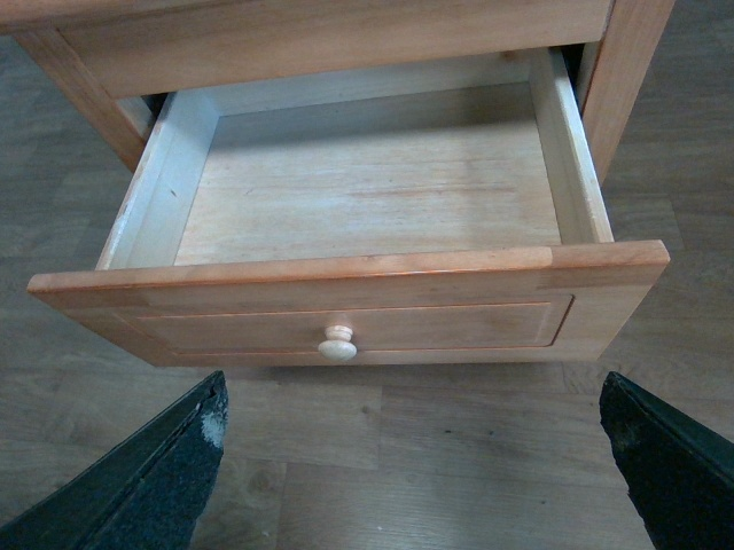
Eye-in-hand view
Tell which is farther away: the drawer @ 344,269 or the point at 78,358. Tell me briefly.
The point at 78,358, I'd say.

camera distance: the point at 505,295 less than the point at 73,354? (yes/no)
yes

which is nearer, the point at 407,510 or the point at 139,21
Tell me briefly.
The point at 139,21.

